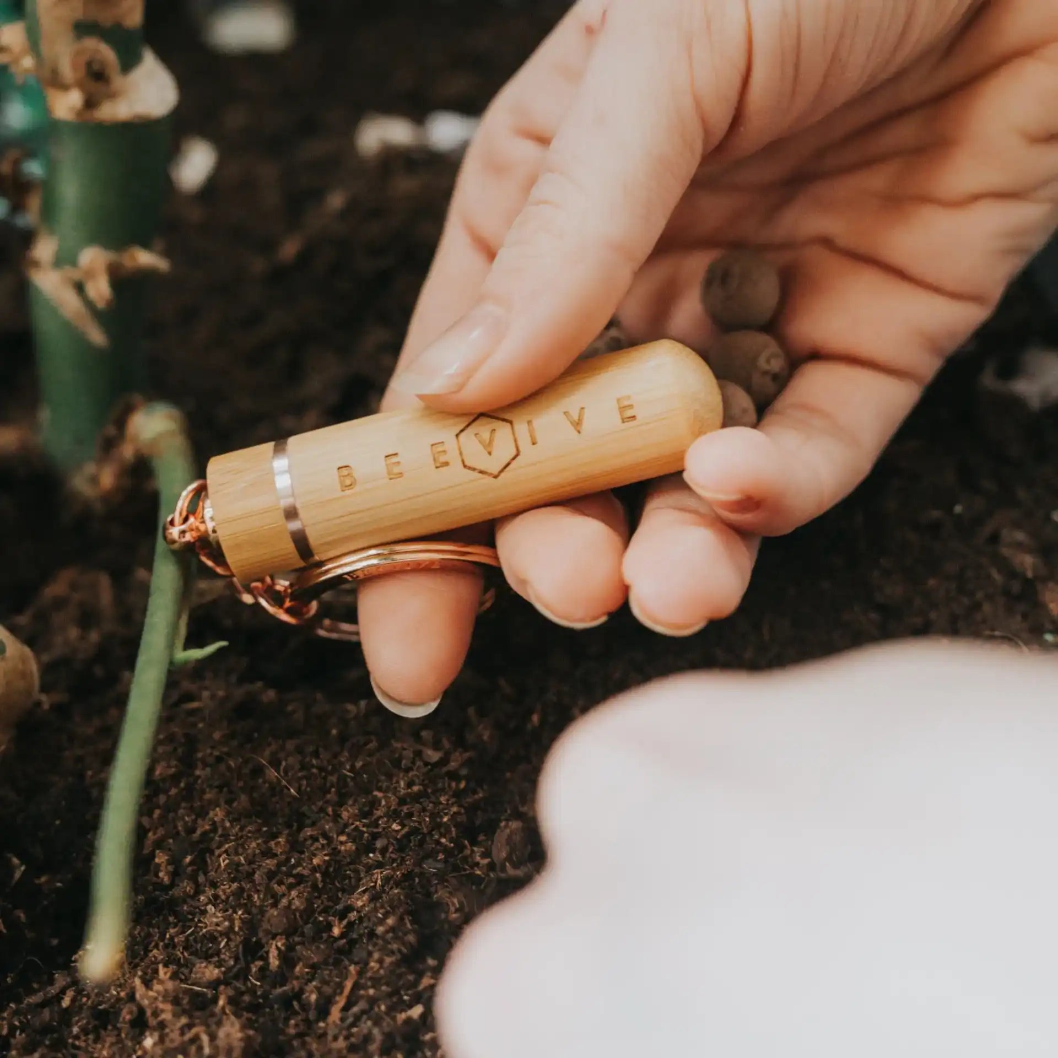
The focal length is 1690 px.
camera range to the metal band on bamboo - 9.1in
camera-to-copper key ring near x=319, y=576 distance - 9.5in
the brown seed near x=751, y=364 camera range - 10.1in
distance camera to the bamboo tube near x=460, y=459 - 9.1in
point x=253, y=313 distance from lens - 13.5in
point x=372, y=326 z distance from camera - 13.0in
